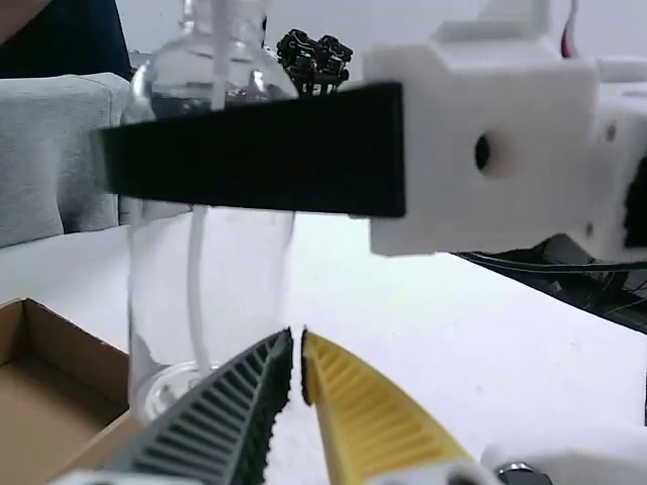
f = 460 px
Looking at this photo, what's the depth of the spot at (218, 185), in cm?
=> Somewhere near 8.7cm.
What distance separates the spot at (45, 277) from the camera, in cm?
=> Around 46.2cm.
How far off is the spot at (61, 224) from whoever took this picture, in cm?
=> Roughly 53.2cm.
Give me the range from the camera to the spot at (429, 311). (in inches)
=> The depth is 20.3in.
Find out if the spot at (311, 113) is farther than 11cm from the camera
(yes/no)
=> No.
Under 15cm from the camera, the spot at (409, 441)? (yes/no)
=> Yes.
